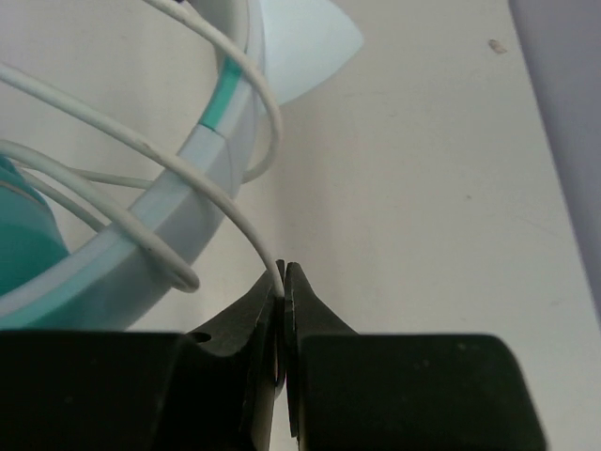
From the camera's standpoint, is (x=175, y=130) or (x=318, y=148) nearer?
(x=175, y=130)

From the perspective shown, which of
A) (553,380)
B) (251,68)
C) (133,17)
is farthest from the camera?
(553,380)

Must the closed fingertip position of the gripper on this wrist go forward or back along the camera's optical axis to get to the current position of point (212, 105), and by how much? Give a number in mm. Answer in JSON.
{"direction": "back", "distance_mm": 66}

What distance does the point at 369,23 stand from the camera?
488 millimetres

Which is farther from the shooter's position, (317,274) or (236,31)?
(317,274)

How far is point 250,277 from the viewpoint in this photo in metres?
0.357

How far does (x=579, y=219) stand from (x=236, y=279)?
1.580ft

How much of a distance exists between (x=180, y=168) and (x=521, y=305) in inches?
18.97

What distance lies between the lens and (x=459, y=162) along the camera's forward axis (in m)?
0.472

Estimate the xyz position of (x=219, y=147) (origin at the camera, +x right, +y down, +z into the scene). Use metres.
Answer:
(-0.018, -0.018, 0.081)

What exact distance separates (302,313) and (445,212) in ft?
1.300

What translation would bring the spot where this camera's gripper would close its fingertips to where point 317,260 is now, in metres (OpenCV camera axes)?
(0.024, 0.014, 0.232)

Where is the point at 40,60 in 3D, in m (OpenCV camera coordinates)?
(-0.250, -0.164, 0.349)

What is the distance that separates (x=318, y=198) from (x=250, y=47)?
0.312 m

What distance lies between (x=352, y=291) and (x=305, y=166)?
14.4cm

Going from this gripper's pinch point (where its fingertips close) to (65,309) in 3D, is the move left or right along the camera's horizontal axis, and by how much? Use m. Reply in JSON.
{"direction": "left", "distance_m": 0.037}

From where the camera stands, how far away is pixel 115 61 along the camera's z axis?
37.1 cm

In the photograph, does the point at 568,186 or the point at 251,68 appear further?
the point at 568,186

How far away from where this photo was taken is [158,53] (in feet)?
1.271

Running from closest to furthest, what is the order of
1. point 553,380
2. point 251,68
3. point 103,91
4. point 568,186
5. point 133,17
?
point 251,68 < point 103,91 < point 133,17 < point 553,380 < point 568,186

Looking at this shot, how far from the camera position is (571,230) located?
501mm

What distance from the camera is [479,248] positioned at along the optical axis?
0.446 m

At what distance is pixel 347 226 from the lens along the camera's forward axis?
0.401 metres

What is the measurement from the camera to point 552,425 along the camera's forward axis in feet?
1.359

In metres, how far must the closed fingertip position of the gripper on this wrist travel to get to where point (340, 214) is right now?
0.260

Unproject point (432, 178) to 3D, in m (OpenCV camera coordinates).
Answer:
(0.162, -0.065, 0.452)

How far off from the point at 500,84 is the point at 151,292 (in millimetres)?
603
